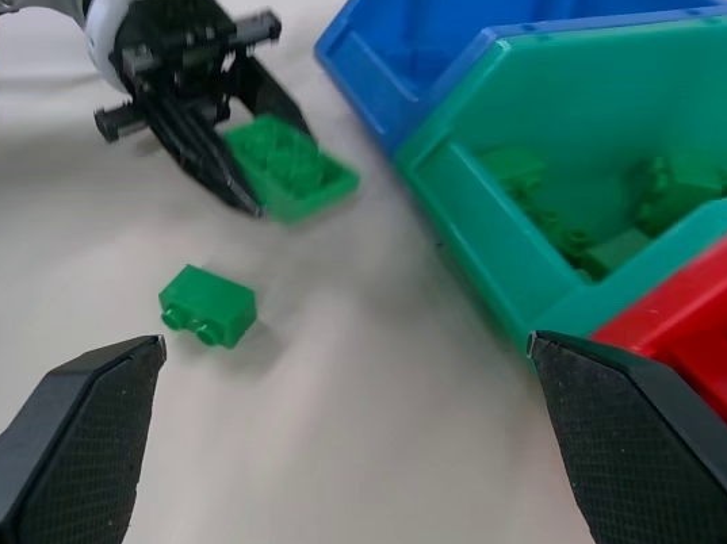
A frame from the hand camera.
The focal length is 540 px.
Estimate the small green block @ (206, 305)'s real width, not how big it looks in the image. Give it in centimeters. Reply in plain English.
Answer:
The estimated width of the small green block @ (206, 305) is 2.4 cm.
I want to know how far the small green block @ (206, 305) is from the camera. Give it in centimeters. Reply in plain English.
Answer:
From the viewpoint of this photo, the small green block @ (206, 305) is 19.9 cm away.
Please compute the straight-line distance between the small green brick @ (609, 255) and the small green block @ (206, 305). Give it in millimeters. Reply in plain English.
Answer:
A string stretched from the small green brick @ (609, 255) to the small green block @ (206, 305) would measure 163 mm.
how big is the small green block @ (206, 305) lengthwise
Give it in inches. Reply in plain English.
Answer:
The span of the small green block @ (206, 305) along its longest direction is 1.4 in.
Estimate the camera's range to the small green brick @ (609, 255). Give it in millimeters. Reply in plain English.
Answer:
The depth of the small green brick @ (609, 255) is 218 mm.
